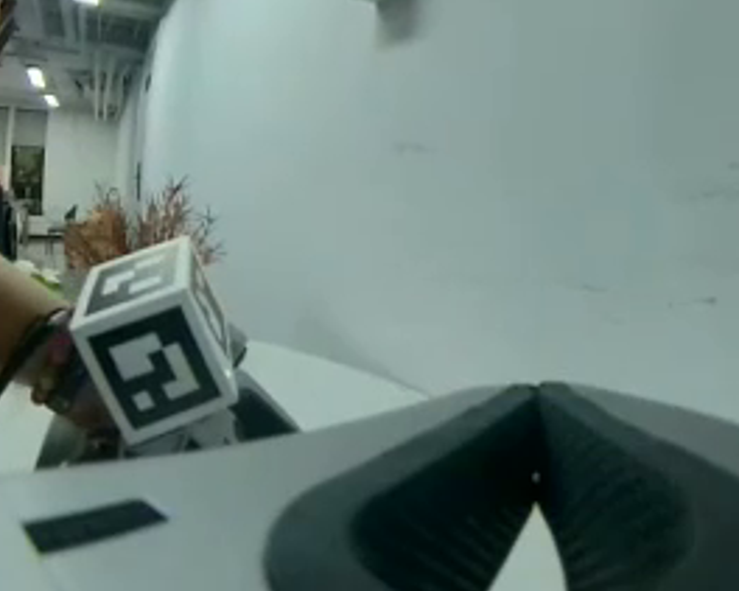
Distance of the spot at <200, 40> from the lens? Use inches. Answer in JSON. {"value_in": 63.9}
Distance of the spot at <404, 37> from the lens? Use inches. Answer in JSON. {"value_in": 20.0}
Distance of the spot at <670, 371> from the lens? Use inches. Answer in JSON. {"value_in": 11.4}
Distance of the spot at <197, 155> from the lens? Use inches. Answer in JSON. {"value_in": 62.0}
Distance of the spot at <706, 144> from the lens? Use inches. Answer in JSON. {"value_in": 8.9}
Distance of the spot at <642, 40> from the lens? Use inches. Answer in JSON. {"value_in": 9.8}
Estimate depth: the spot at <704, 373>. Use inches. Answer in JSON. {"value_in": 10.4}
